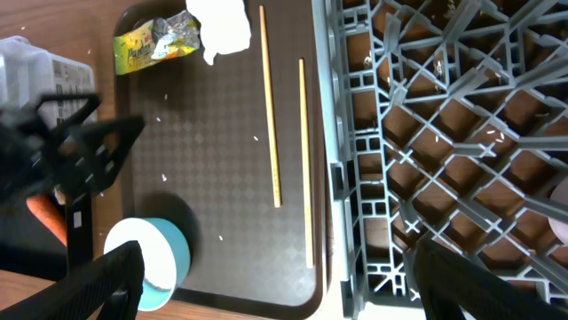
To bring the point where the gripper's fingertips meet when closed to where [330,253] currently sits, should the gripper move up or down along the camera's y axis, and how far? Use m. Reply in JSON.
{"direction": "down", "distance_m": 0.074}

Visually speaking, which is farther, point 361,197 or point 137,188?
point 137,188

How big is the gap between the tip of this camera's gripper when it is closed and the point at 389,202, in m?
0.230

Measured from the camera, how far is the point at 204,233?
385 mm

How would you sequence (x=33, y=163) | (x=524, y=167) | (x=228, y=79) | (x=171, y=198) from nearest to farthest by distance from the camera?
1. (x=33, y=163)
2. (x=524, y=167)
3. (x=228, y=79)
4. (x=171, y=198)

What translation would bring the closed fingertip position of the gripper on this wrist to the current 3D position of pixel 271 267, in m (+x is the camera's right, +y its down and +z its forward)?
(-0.012, 0.099, 0.260)

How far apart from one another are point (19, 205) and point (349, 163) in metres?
0.584

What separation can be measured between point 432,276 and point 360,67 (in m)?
0.261

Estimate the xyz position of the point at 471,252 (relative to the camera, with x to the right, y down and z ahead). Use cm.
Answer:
(18.5, 9.1, 27.8)

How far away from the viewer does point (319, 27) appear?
0.747 feet

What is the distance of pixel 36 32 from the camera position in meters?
0.481

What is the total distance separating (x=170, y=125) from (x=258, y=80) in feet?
0.466

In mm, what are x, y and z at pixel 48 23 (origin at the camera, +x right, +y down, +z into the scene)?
(-384, -222, 471)

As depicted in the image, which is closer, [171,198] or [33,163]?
[33,163]

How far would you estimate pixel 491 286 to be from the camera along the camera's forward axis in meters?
0.068

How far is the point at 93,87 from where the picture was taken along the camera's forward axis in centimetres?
43.6

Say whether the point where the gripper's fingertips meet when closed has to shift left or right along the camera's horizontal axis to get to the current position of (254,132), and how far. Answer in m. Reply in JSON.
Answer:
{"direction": "left", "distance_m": 0.033}

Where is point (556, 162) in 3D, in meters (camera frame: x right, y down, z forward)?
(0.236, 0.003, 0.245)

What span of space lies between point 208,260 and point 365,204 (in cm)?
22.1

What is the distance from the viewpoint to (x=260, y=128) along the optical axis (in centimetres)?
35.1

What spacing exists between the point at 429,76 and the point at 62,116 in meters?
0.453

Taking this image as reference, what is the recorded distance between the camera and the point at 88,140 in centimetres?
24.3

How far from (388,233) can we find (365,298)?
6.9 centimetres

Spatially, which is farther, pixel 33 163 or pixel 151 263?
pixel 151 263

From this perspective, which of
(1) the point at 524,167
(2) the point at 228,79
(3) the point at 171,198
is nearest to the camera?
(1) the point at 524,167

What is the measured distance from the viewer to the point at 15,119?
0.246 metres

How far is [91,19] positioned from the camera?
1.441ft
